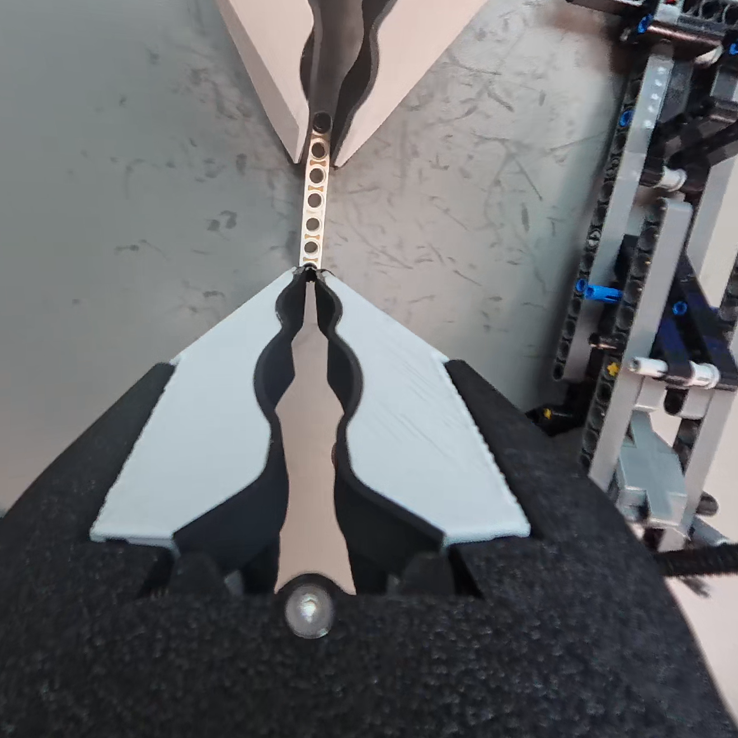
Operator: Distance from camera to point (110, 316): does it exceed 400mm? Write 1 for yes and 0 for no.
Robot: 0
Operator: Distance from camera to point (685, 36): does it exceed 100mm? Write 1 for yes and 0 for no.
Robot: 1
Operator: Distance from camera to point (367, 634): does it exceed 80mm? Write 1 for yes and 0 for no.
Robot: 0
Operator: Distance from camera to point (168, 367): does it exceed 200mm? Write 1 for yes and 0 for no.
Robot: 0
